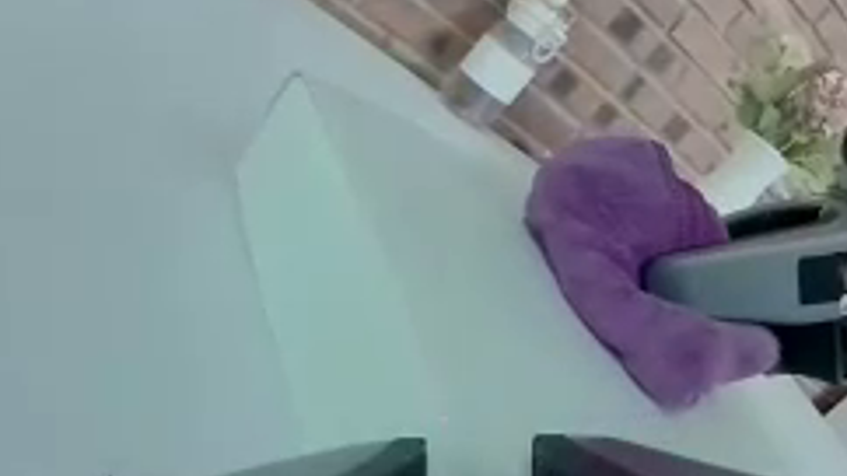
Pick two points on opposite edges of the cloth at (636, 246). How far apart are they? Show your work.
Physical size: about 11.9 cm
Edges: (580, 140), (713, 391)
Apparent size = sqrt((713 - 580)^2 + (391 - 140)^2) = 284 px
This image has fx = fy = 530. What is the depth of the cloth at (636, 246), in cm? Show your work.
Distance = focal length * physical size / apparent size = 530 * 11.9 / 284 = 22.2 cm
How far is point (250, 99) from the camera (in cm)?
31.5
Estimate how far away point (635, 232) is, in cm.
21.6
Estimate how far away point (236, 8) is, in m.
0.427
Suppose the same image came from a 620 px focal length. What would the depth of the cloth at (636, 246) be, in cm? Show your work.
Distance = focal length * physical size / apparent size = 620 * 11.9 / 284 = 26.0 cm
